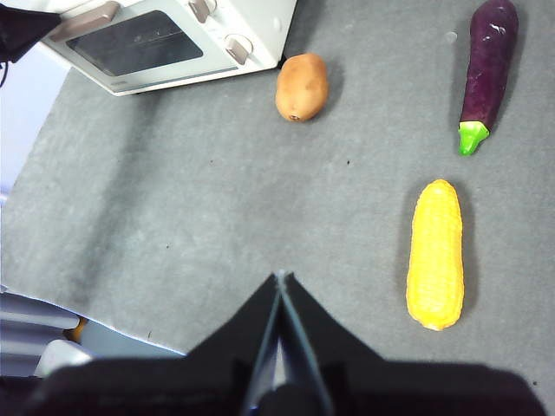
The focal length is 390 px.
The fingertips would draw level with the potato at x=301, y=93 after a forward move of 35.8 cm.
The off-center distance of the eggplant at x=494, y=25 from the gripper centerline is 20.2 cm to the right.
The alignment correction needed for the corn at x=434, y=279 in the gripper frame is 12.4 cm to the right and 10.0 cm down.
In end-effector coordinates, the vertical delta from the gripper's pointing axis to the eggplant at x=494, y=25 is 9.8 cm up.
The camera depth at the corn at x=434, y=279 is 32.1 cm.
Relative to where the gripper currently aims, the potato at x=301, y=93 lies 2.1 cm to the right and 3.1 cm up.
